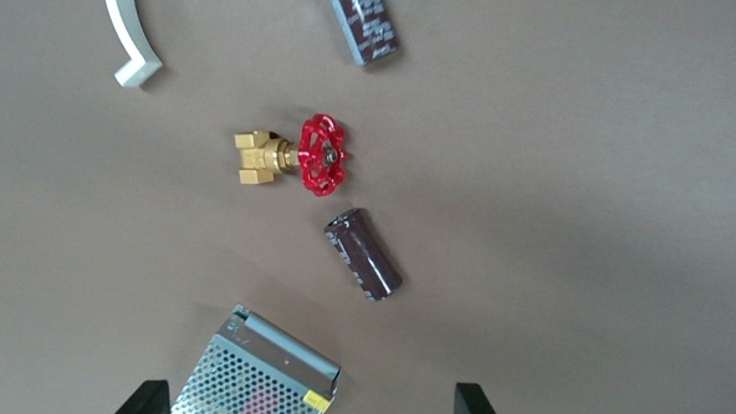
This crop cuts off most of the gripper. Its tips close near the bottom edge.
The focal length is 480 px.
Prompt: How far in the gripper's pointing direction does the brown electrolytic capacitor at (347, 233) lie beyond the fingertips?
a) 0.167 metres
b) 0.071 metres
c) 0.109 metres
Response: a

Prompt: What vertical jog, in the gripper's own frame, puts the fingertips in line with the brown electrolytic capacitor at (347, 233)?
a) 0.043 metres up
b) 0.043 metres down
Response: a

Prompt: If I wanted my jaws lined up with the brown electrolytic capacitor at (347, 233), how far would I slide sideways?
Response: 0.014 metres to the right.

